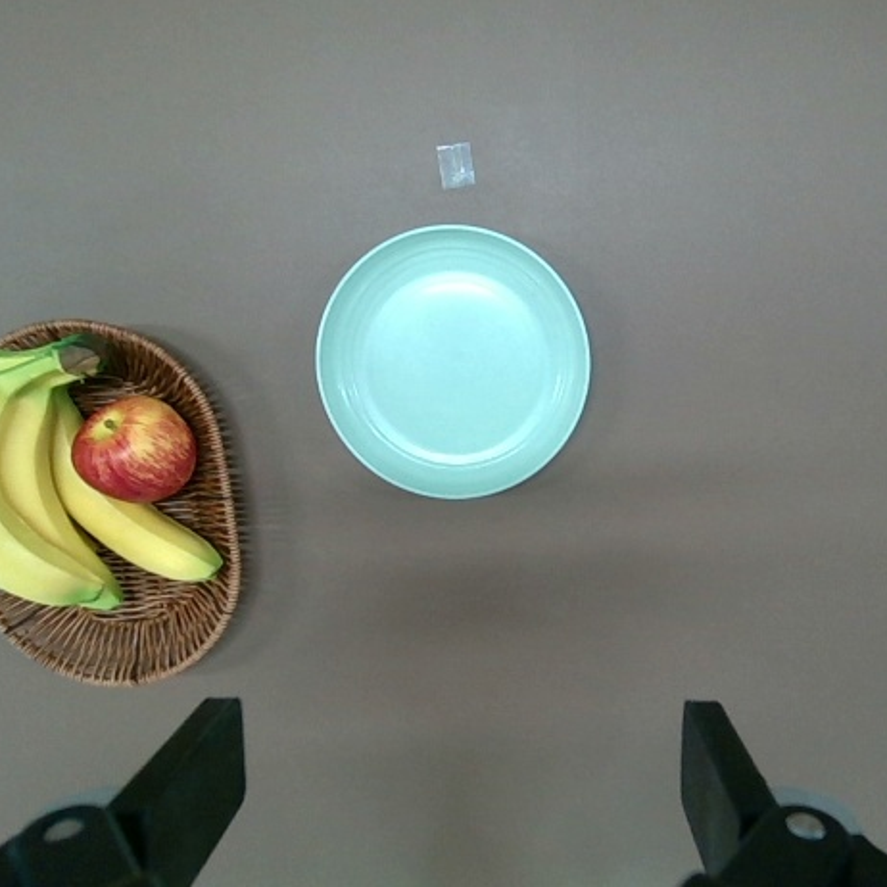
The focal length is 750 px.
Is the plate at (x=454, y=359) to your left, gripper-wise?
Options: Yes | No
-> Yes
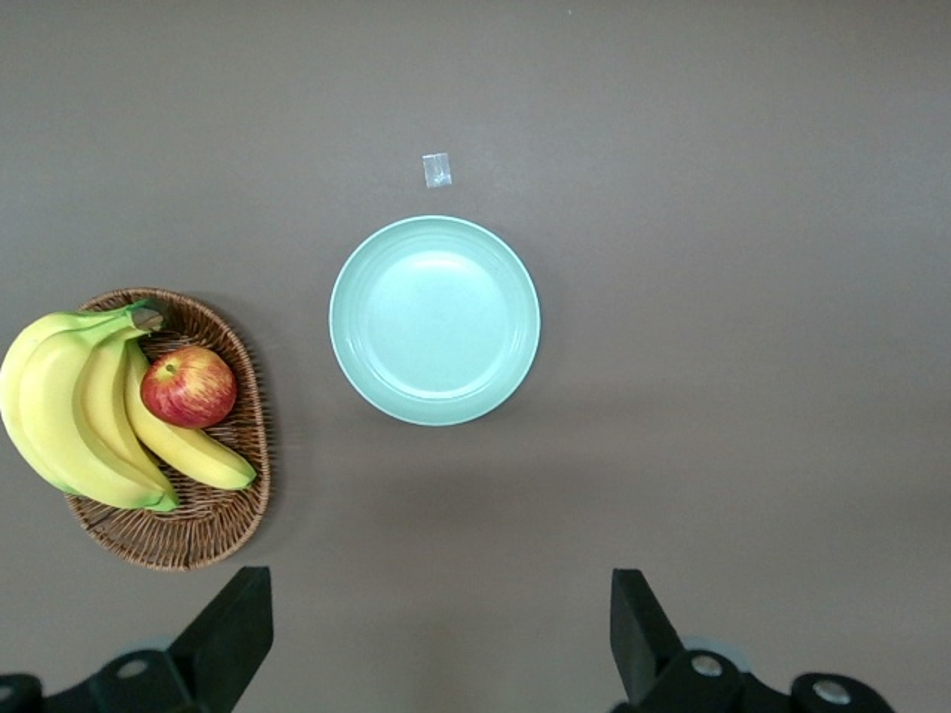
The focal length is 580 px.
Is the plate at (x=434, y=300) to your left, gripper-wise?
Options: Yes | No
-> Yes
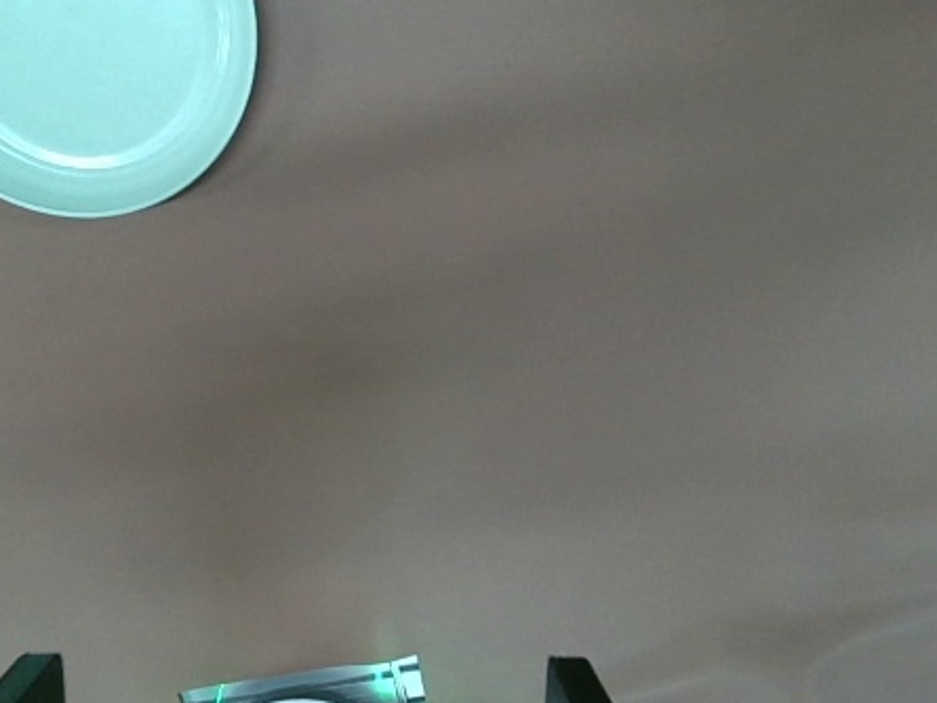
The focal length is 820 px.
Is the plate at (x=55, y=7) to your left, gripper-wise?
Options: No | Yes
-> Yes
